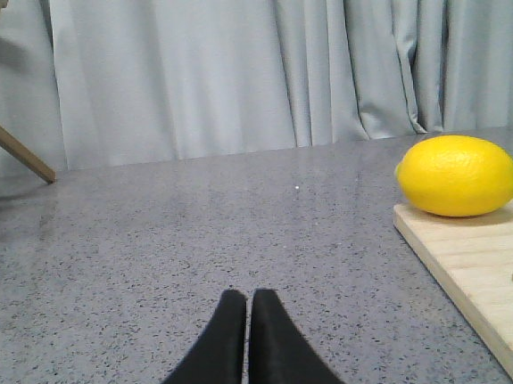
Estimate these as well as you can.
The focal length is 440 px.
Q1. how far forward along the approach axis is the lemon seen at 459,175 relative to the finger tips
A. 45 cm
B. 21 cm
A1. B. 21 cm

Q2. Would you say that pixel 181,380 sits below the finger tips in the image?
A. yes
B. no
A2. A. yes

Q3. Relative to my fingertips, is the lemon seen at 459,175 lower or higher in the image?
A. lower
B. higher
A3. B. higher

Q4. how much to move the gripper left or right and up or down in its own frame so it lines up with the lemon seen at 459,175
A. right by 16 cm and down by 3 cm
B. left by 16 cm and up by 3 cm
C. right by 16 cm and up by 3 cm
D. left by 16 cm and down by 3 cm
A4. A. right by 16 cm and down by 3 cm

